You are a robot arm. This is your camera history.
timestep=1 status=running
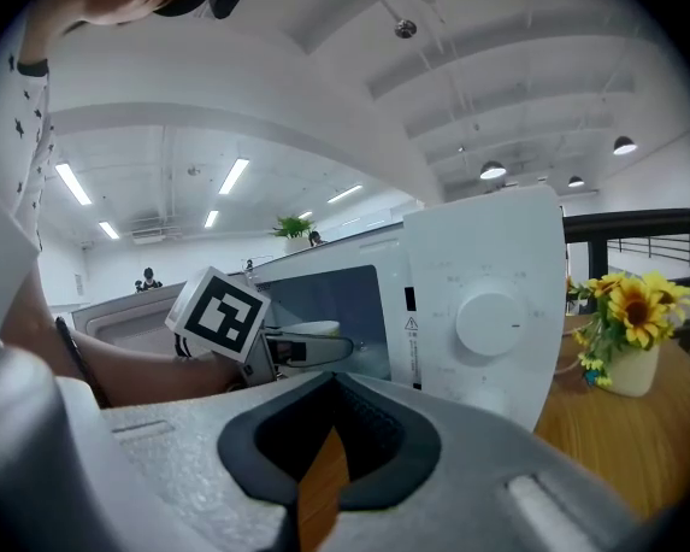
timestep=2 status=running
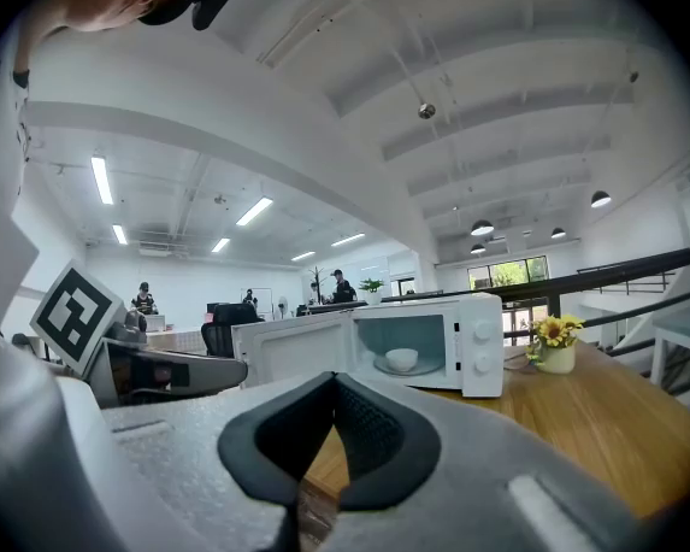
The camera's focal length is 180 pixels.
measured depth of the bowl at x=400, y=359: 51 cm
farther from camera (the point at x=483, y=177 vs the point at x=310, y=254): the point at x=310, y=254
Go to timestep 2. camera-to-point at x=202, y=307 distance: 485 cm
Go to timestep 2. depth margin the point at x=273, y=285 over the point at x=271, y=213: 201 cm
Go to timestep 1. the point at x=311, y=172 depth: 427 cm
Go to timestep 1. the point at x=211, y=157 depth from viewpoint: 273 cm
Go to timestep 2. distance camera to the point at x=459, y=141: 278 cm
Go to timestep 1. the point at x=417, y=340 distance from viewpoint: 16 cm
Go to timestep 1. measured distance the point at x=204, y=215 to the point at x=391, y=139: 541 cm
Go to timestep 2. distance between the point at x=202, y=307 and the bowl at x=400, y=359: 644 cm
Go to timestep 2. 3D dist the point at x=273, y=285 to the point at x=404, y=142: 585 cm
